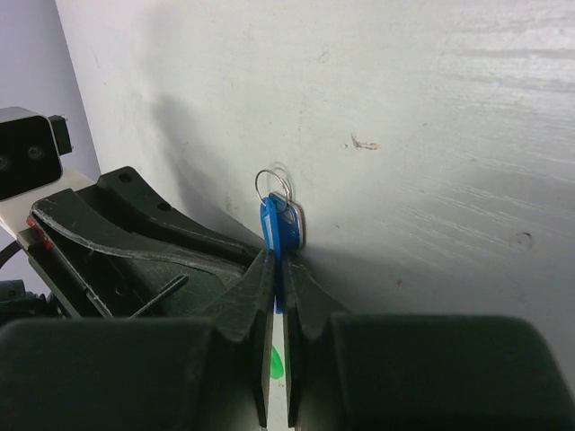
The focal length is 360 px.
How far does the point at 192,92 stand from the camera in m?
0.19

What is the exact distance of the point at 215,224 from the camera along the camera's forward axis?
0.703 ft

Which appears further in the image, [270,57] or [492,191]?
[270,57]

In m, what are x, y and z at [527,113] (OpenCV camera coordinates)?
(0.045, -0.019, 0.064)

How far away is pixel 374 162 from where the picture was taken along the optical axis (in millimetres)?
98

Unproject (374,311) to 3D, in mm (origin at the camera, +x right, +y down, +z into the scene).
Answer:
(29, 32, 115)

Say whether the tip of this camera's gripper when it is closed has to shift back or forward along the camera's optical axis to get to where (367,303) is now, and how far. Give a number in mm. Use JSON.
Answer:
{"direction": "back", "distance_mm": 32}

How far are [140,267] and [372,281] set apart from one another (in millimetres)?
118

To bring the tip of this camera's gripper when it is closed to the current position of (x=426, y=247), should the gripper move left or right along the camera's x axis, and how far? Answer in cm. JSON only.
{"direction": "right", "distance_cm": 3.9}

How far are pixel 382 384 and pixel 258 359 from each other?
40mm

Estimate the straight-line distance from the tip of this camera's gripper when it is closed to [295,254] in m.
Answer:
0.01

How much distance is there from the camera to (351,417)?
3.1 centimetres

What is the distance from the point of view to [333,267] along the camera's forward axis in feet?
0.41

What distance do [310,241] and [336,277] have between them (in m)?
0.02

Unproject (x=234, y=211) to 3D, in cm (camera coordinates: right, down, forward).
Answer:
(-2.7, -0.1, 18.6)

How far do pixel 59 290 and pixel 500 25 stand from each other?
21.1 cm

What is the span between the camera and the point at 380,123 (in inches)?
3.63

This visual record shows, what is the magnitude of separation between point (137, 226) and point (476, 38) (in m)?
0.18

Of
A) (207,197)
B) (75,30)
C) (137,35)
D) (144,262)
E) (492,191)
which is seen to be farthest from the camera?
(75,30)

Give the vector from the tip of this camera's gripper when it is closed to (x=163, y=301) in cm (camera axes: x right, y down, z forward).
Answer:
(-5.7, 2.4, 2.3)

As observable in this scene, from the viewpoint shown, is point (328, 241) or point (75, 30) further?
point (75, 30)

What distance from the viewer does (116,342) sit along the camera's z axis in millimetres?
32

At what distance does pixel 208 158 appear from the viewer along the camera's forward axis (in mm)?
194

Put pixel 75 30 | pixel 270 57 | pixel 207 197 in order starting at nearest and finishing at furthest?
pixel 270 57, pixel 207 197, pixel 75 30

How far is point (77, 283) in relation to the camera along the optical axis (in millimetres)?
185

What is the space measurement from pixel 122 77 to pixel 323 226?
10.42 inches

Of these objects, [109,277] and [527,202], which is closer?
[527,202]
